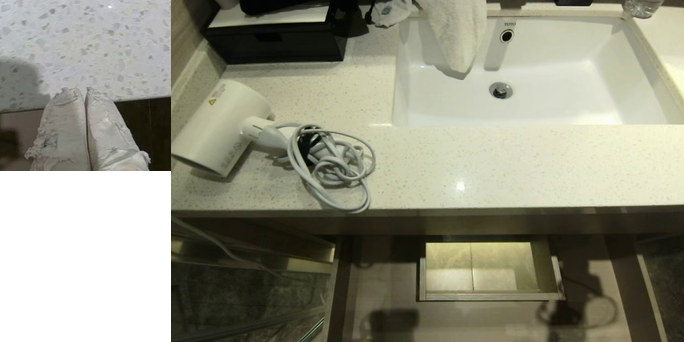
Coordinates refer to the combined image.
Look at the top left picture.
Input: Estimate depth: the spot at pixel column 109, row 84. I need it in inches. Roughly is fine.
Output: About 7 inches.
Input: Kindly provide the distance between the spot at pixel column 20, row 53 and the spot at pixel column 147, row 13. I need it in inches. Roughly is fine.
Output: The distance is about 3 inches.
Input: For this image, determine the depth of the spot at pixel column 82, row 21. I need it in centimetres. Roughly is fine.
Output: Estimated at 17 centimetres.
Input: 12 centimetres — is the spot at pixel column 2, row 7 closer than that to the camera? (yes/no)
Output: No
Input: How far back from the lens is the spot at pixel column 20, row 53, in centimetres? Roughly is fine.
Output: Close to 16 centimetres.
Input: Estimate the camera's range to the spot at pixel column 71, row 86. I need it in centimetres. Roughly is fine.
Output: Depth: 17 centimetres.
